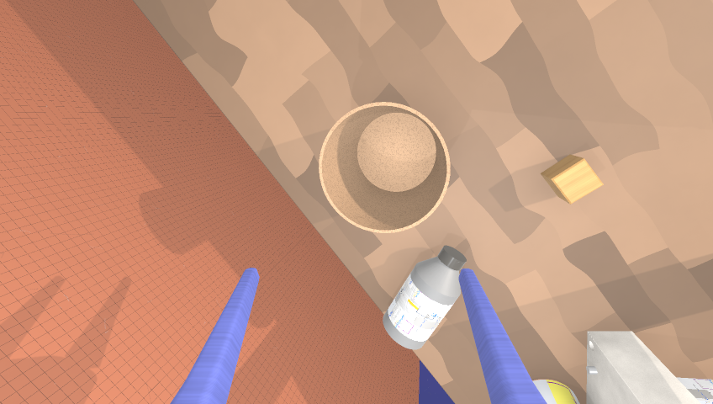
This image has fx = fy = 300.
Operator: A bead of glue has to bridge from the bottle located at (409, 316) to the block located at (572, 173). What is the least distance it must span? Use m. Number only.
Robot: 0.12
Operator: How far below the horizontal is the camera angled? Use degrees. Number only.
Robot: 70
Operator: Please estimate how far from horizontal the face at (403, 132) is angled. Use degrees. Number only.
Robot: 0
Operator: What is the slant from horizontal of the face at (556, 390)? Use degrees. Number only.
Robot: 90
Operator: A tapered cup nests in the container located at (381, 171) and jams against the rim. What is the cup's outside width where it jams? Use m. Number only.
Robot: 0.10
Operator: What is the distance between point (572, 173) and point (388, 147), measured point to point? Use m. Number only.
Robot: 0.19
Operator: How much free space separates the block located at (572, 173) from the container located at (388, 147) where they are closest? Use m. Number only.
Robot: 0.11
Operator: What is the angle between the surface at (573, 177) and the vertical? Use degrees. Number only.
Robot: 90
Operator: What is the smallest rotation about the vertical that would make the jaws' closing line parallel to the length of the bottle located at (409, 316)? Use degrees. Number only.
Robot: 64
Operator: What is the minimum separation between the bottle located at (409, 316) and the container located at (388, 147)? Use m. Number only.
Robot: 0.07
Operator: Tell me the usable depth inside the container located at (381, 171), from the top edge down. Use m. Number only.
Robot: 0.12
